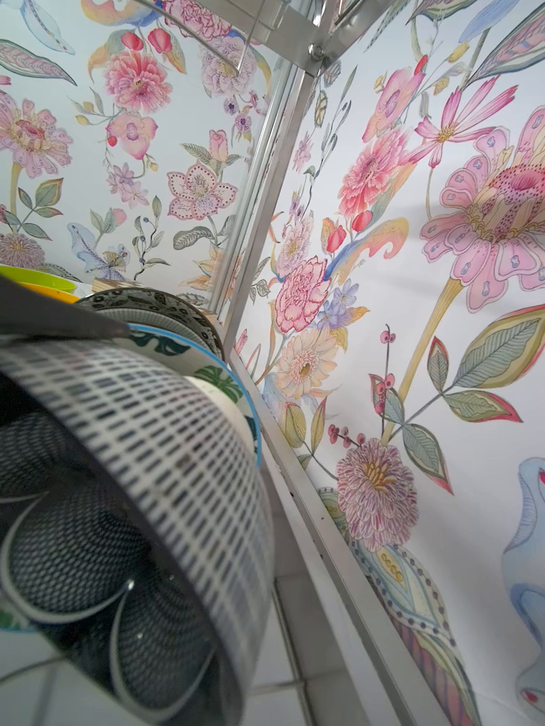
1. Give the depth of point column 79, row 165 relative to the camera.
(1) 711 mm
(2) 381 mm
(1)
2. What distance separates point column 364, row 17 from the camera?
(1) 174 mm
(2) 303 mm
(1)
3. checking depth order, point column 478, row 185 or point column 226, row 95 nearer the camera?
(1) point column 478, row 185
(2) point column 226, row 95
(1)
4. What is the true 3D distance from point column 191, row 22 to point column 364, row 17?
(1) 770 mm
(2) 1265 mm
(1)
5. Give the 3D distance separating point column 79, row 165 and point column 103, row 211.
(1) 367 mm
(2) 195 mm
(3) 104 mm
(3)
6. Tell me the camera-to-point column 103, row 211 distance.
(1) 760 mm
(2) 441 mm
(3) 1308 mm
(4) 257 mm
(1)
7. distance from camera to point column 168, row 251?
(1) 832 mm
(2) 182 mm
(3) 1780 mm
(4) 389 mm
(1)
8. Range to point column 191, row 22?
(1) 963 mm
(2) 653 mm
(2)
